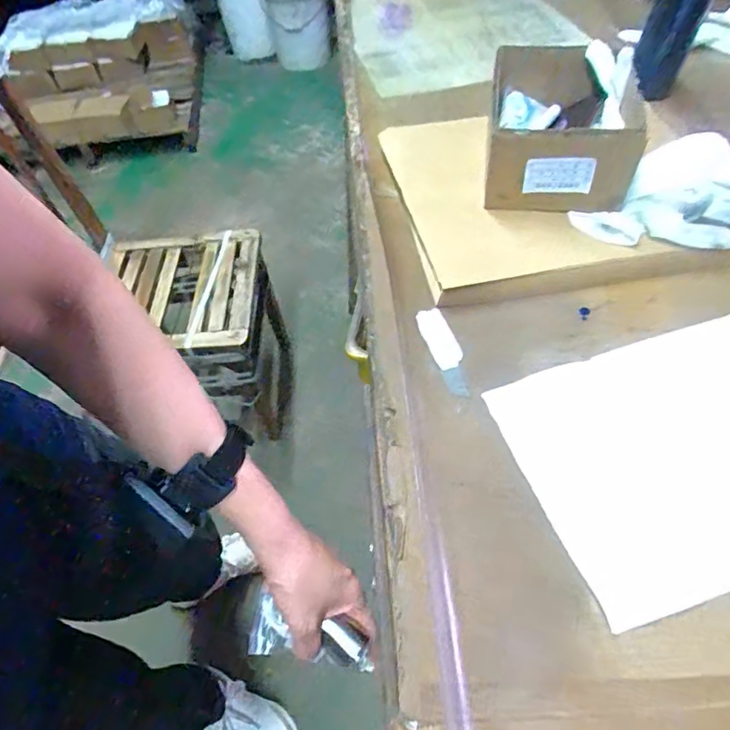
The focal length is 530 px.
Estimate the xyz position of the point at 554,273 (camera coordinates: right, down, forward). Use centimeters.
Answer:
(19.7, -9.5, 55.0)

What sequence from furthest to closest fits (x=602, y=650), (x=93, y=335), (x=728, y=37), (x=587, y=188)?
(x=728, y=37)
(x=587, y=188)
(x=602, y=650)
(x=93, y=335)

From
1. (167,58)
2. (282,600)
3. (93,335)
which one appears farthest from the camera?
(167,58)

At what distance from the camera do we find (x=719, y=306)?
1.701ft

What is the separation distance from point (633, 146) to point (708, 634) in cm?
42.7

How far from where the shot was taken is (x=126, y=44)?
2254 millimetres

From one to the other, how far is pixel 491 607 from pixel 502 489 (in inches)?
3.51

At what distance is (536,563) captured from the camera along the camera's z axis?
0.394 m

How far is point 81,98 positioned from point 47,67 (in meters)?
0.236

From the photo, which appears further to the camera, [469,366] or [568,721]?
[469,366]

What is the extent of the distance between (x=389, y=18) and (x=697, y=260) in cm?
72.0

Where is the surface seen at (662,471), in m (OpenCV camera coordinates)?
(0.276, 0.098, 0.491)

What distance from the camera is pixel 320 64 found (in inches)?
82.77

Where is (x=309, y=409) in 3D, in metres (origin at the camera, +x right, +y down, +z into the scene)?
(-0.154, 0.121, 1.459)

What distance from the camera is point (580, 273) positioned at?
552 millimetres

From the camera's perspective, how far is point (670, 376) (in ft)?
1.631

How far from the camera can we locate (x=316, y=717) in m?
1.086

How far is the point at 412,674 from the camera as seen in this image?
14.02 inches

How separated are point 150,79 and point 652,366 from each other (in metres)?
2.339

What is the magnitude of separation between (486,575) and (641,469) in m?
0.206

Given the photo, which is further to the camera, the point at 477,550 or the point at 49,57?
the point at 49,57

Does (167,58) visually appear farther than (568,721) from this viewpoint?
Yes

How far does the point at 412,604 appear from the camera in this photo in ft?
1.260
